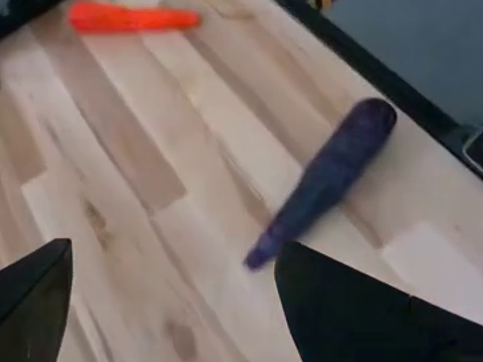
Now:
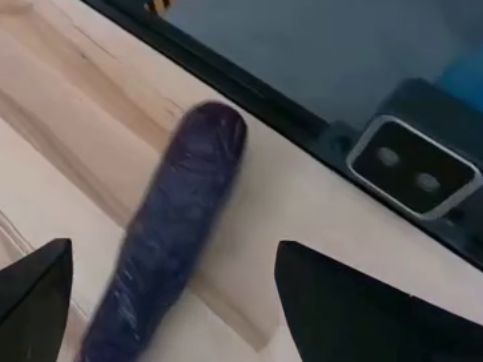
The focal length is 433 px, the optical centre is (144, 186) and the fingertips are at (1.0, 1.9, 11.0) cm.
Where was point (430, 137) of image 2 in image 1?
out of view
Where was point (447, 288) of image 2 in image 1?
out of view
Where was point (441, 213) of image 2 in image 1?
out of view
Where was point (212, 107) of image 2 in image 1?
[375, 101]
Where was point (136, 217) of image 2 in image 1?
[311, 163]
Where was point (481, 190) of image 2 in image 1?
out of view
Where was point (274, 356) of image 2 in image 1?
[385, 254]
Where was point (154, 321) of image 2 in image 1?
[315, 217]
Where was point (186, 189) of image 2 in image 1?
[347, 151]
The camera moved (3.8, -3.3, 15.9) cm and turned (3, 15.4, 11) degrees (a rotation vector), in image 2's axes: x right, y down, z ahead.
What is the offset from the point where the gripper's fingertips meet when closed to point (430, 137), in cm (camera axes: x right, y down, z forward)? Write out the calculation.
Match in image 1: out of view, so can't triangulate
Estimated depth ~ 16.1 cm
Right of the camera ~ 10.8 cm
Down from the camera ~ -1.8 cm
Offset = (right, down, depth) - fingertips = (10.8, -1.8, 16.1) - (1.0, 1.9, 11.0) = (9.8, -3.7, 5.1) cm
If I closed now, would that point be between the fingertips? no
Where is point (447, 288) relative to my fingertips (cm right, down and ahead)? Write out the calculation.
Match in image 1: out of view, so can't triangulate
Estimated depth ~ 18.9 cm
Right of the camera ~ 13.5 cm
Down from the camera ~ 4.5 cm
Offset = (right, down, depth) - fingertips = (13.5, 4.5, 18.9) - (1.0, 1.9, 11.0) = (12.5, 2.6, 7.9) cm
If I closed now, would that point be between the fingertips? no
